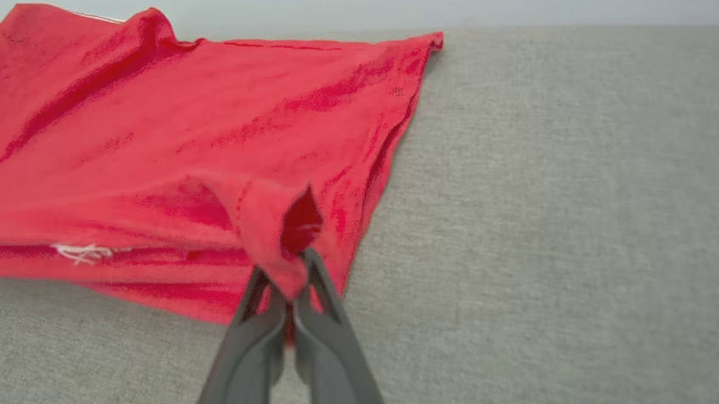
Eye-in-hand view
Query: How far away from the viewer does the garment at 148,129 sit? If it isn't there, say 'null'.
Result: Maybe 26.4 cm.
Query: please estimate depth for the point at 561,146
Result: Close to 24.3 cm.
